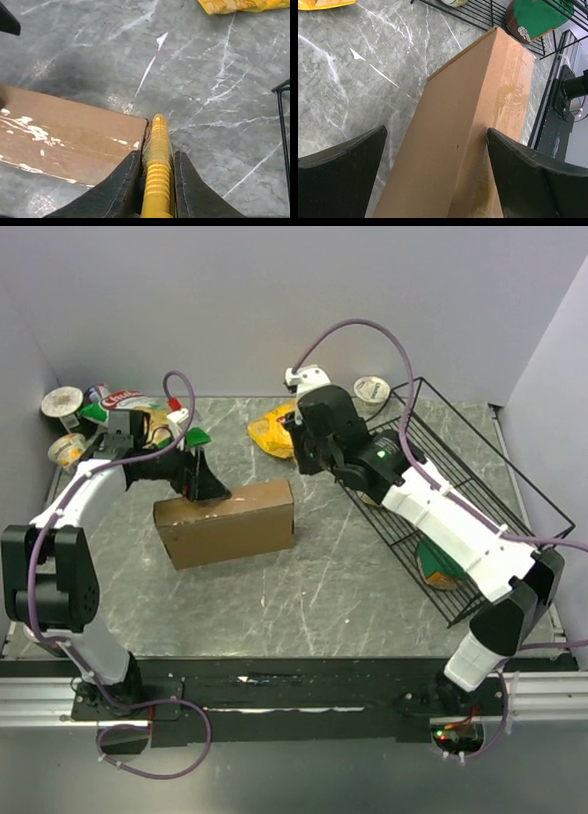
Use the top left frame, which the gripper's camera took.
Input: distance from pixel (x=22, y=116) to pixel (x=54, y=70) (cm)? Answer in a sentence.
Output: In the real scene, pixel (x=22, y=116) and pixel (x=54, y=70) are separated by 21.1 cm, point to point.
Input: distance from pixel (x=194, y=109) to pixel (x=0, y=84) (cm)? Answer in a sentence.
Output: In the real scene, pixel (x=194, y=109) and pixel (x=0, y=84) are separated by 25.0 cm, point to point.
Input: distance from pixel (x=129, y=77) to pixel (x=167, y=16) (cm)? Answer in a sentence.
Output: In the real scene, pixel (x=129, y=77) and pixel (x=167, y=16) are separated by 10.0 cm, point to point.
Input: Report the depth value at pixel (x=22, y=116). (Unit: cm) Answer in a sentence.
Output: The distance between the lens and pixel (x=22, y=116) is 26.2 cm.
